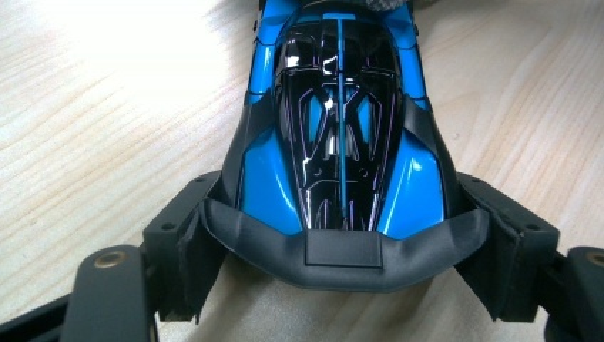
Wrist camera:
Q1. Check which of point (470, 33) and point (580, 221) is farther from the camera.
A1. point (470, 33)

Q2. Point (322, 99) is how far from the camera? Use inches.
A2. 3.2

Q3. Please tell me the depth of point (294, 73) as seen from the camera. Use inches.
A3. 3.3

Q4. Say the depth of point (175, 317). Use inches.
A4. 2.6

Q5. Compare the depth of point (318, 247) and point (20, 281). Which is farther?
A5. point (20, 281)

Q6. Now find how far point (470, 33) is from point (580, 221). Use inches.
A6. 4.1

